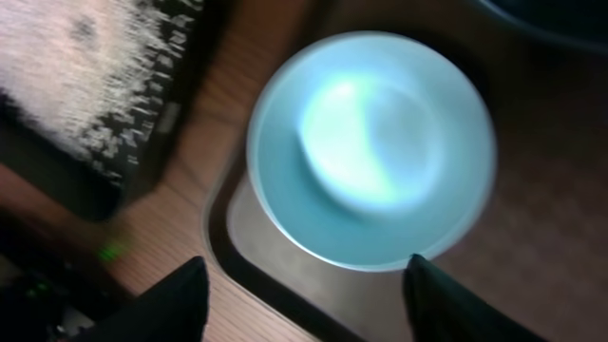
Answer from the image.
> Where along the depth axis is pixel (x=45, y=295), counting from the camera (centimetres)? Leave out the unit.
25.3
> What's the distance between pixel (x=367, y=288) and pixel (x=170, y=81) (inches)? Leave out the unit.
7.3
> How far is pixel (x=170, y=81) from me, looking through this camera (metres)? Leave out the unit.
0.186
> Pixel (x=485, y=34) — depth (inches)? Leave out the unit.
6.9
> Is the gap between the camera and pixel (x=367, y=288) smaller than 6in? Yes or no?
no
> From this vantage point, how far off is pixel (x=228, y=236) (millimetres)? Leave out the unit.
234
